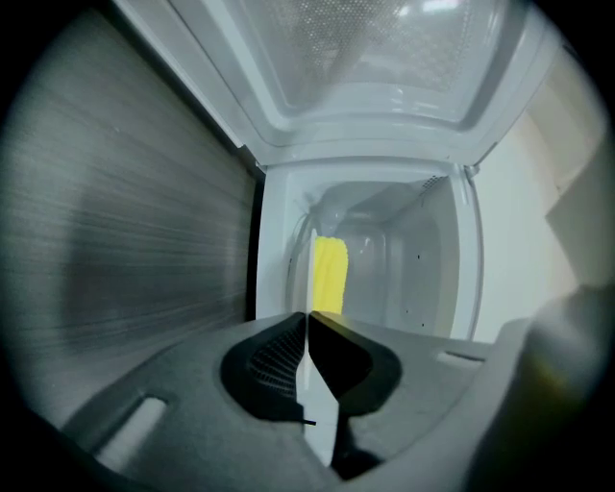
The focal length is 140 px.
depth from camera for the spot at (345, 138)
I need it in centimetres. Roughly 10.8 cm.
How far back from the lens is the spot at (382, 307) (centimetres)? 34.7 cm, roughly.
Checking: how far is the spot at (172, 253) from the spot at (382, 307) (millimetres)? About 431 mm, straight-line.
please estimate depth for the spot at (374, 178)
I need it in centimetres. Estimated at 14.7 cm.
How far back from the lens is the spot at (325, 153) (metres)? Roughly 0.125 m from the viewpoint.
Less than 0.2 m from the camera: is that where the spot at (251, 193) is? Yes.
